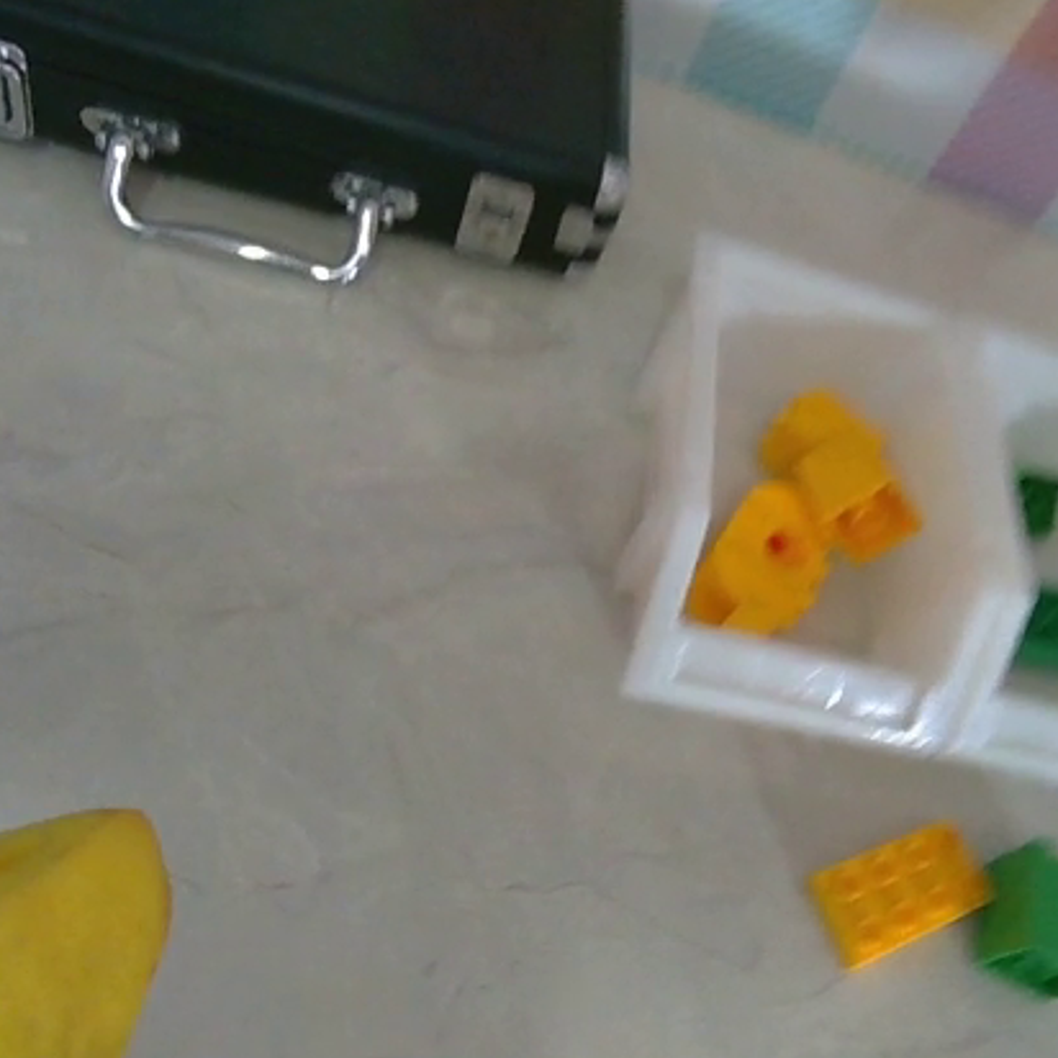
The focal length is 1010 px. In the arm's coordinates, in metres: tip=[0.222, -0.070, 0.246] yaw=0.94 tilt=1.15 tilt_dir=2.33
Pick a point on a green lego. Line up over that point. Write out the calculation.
Green lego: at (1043, 923)
Where the gripper would land: below the image
Error right in the image ≈ 0.216 m
Error up in the image ≈ 0.060 m
Image right, in the arm's axes = (cos(yaw), sin(yaw)) = (cos(0.94), sin(0.94)) = (0.590, 0.808)
Image up, in the arm's axes = (-sin(yaw), cos(yaw)) = (-0.808, 0.590)
Move = error right × image right + error up × image up = 0.216 × (0.590, 0.808) + 0.060 × (-0.808, 0.590) = (0.079, 0.210) m
Goal = tip + move = (0.222, -0.070) + (0.079, 0.210) = (0.301, 0.140) m
Distance to move = √(0.079² + 0.210²) = 0.224 m
Lined up already (within 0.02 m)? 0.224 ≥ 0.02, so no
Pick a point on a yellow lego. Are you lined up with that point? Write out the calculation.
Yellow lego: at (912, 884)
Where the gripper would land: below the image
Error right in the image ≈ 0.180 m
Error up in the image ≈ 0.076 m
Image right, in the arm's axes = (cos(yaw), sin(yaw)) = (cos(0.94), sin(0.94)) = (0.590, 0.808)
Image up, in the arm's axes = (-sin(yaw), cos(yaw)) = (-0.808, 0.590)
Move = error right × image right + error up × image up = 0.180 × (0.590, 0.808) + 0.076 × (-0.808, 0.590) = (0.045, 0.190) m
Goal = tip + move = (0.222, -0.070) + (0.045, 0.190) = (0.267, 0.120) m
Distance to move = √(0.045² + 0.190²) = 0.195 m
Lined up (within 0.02 m)? 0.195 ≥ 0.02, so no
